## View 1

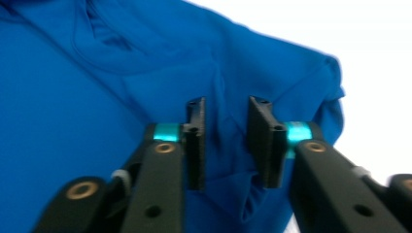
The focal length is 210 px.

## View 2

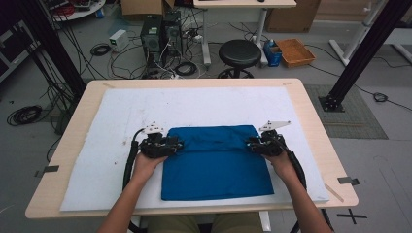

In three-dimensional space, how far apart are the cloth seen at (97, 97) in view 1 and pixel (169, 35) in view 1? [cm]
7.2
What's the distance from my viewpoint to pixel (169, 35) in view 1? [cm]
16.5
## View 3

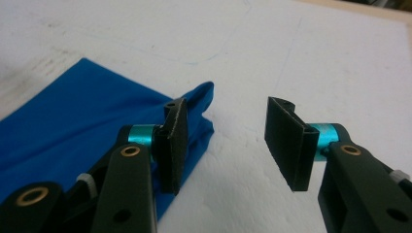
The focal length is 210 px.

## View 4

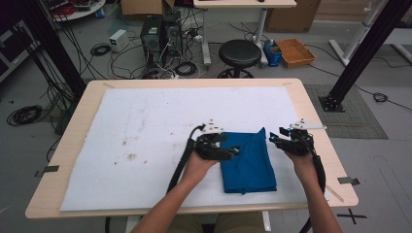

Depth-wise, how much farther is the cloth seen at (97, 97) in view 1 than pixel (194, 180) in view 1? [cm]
6.9
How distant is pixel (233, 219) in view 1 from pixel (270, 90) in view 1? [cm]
8.0
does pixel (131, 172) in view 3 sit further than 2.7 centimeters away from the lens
yes
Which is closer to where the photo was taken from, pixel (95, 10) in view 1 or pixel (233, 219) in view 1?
pixel (233, 219) in view 1
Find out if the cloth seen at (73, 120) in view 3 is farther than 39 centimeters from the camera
no
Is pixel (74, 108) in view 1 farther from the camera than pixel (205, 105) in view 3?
no
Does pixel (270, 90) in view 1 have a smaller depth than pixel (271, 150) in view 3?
no
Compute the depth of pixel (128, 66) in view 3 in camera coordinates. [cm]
22.6
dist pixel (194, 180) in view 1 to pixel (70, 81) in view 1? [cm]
13.7
